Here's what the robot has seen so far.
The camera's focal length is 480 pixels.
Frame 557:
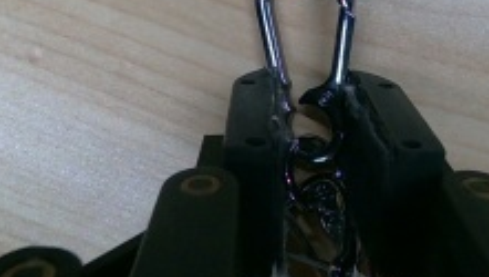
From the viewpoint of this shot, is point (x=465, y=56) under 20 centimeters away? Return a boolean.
True
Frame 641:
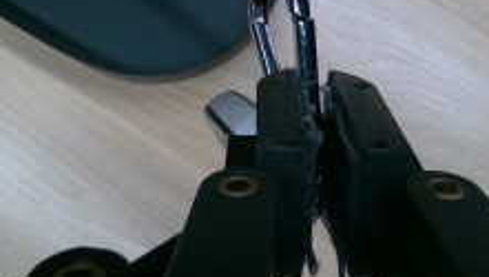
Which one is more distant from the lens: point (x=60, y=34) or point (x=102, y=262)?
Point (x=60, y=34)
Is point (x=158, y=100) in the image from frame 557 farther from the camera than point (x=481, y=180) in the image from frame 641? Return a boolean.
False
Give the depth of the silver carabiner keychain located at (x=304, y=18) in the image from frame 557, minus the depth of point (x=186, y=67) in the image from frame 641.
-16.3 centimeters
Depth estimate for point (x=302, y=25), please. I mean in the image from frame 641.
10.5 centimeters
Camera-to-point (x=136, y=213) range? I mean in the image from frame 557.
11.5 centimeters
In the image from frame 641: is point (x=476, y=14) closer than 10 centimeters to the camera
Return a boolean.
False
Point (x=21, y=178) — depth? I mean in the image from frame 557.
11.4 centimeters
